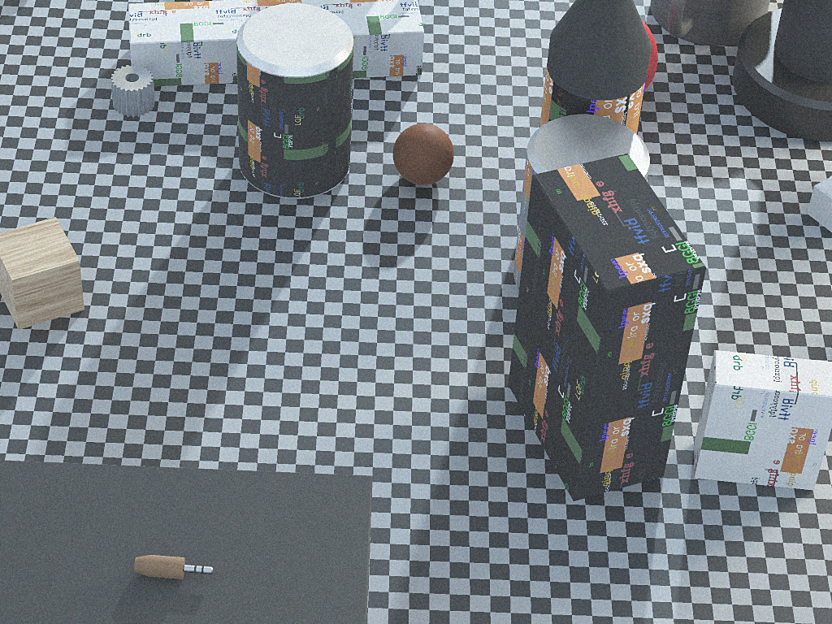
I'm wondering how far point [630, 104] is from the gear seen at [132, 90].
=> 0.35 m.
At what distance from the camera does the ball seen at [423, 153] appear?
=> 1.32 m.
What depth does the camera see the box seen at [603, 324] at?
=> 1.06 m.
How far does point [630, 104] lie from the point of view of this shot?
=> 1.25 m.
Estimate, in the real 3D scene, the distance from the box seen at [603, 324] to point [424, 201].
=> 0.30 m.
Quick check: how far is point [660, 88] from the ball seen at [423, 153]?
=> 0.21 m.
